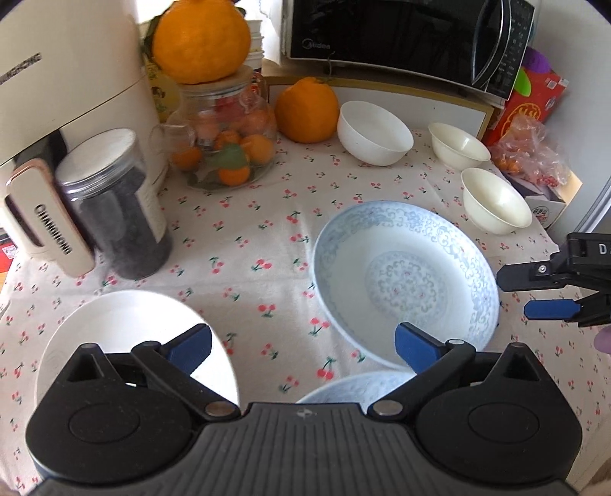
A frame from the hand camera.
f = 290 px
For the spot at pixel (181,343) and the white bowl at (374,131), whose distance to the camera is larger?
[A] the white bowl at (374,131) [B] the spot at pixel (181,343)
A

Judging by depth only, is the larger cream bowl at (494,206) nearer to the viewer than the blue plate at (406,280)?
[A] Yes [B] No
B

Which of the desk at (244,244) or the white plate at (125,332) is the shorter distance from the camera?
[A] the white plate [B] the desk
A

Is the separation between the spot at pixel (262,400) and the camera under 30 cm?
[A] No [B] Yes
B

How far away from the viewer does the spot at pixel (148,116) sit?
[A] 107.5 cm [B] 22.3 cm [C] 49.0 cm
B

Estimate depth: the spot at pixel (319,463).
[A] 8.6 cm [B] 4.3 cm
B

